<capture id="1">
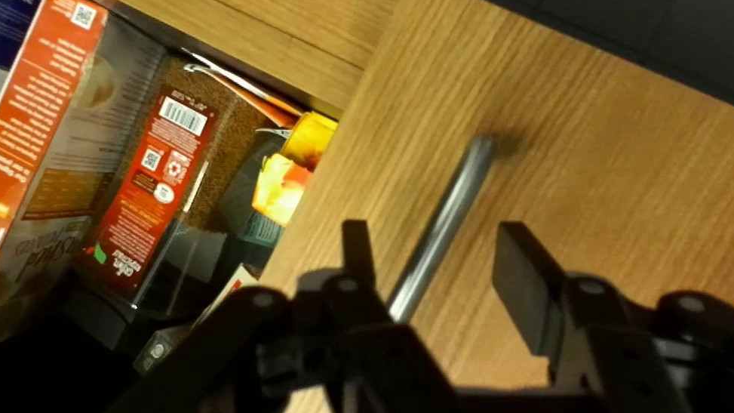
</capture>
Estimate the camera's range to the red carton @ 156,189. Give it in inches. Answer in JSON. {"result_in": 15.2}
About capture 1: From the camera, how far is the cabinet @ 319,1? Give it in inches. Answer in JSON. {"result_in": 8.9}
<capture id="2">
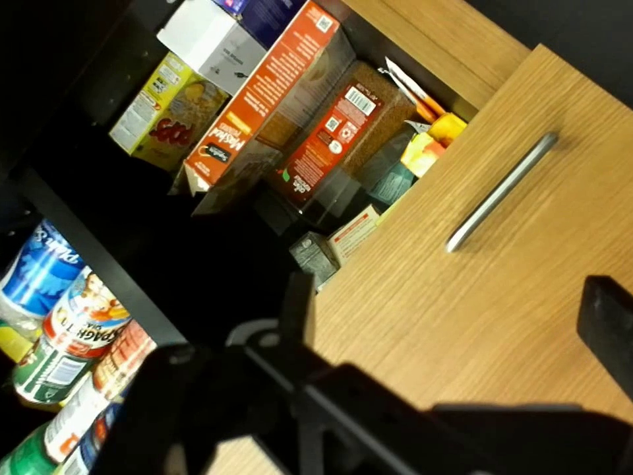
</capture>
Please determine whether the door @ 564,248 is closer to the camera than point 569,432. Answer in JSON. {"result": false}
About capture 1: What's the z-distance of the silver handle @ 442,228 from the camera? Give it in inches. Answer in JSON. {"result_in": 6.5}
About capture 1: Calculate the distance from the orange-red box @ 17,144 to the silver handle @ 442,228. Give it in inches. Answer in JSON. {"result_in": 11.6}
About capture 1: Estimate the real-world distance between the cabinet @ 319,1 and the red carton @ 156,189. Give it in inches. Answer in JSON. {"result_in": 8.7}
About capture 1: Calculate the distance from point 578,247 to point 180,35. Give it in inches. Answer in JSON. {"result_in": 7.7}
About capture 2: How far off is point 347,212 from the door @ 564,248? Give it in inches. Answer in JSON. {"result_in": 11.6}
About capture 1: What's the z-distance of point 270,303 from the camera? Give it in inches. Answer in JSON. {"result_in": 4.5}
